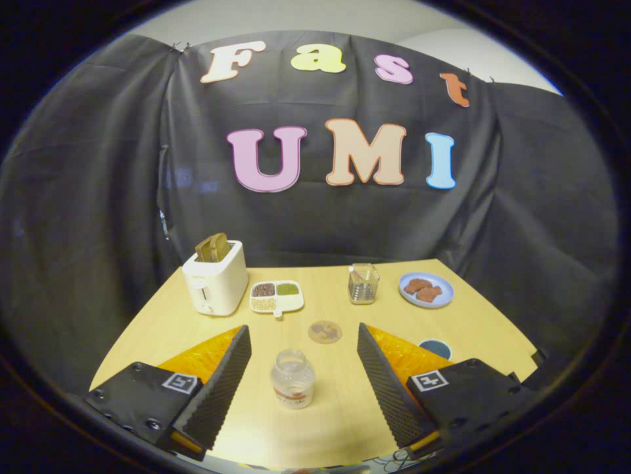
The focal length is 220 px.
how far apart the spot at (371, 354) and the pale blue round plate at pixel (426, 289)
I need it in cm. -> 63.8 centimeters.
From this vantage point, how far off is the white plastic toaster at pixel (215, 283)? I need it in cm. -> 47.0 centimeters.
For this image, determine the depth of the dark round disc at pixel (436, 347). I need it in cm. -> 32.2 centimeters.
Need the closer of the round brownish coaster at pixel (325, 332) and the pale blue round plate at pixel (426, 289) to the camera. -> The round brownish coaster.
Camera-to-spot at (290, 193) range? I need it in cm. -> 84.6 centimeters.
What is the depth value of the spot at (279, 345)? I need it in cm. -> 42.7 centimeters.
